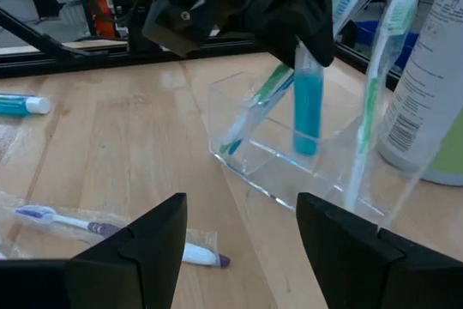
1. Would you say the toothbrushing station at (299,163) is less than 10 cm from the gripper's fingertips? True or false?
False.
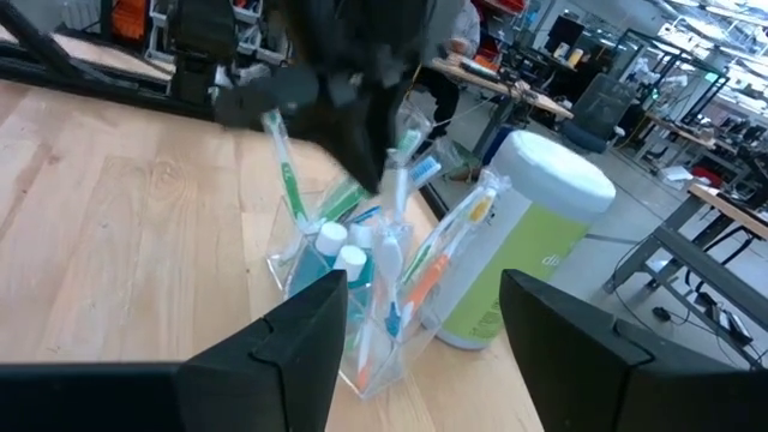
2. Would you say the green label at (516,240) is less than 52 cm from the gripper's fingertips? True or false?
True.
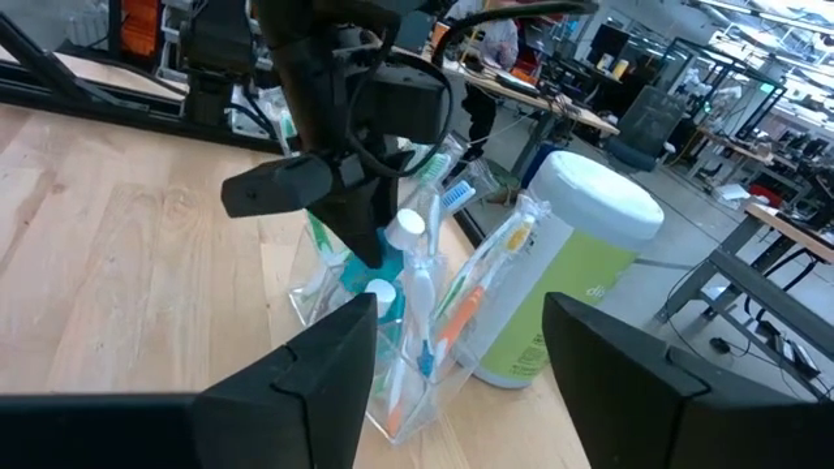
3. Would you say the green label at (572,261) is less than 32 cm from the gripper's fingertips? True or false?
True.
